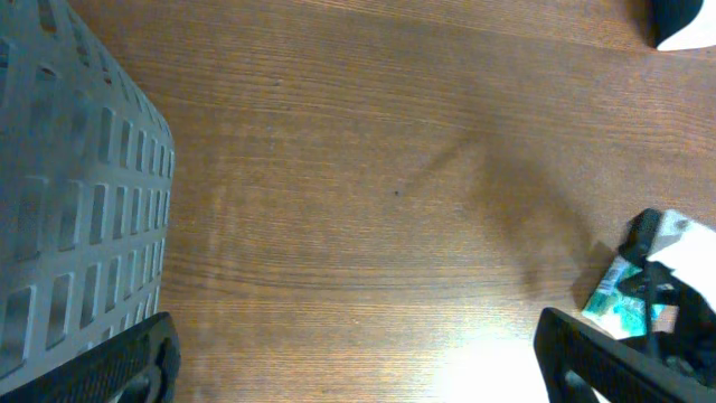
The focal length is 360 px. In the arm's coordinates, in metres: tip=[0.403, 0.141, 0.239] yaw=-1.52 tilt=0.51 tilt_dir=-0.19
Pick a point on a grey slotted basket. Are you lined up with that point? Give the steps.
Grey slotted basket: at (87, 144)
Where the gripper would land: (321, 248)
Offset right in the picture ~ -0.103 m
Offset up in the picture ~ 0.058 m
Picture right, in the arm's axes = (cos(yaw), sin(yaw)) = (cos(-1.52), sin(-1.52)) = (0.051, -0.999)
Picture up, in the arm's axes = (-sin(yaw), cos(yaw)) = (0.999, 0.051)
Move = offset right * picture right + offset up * picture up = -0.103 * (0.051, -0.999) + 0.058 * (0.999, 0.051) = (0.053, 0.106) m
Goal = tip + move = (0.403, 0.141) + (0.053, 0.106) = (0.456, 0.247) m
Length of the move = sqrt(0.053**2 + 0.106**2) = 0.119 m
Lined up (within 0.02 m)? 0.119 >= 0.02, so no
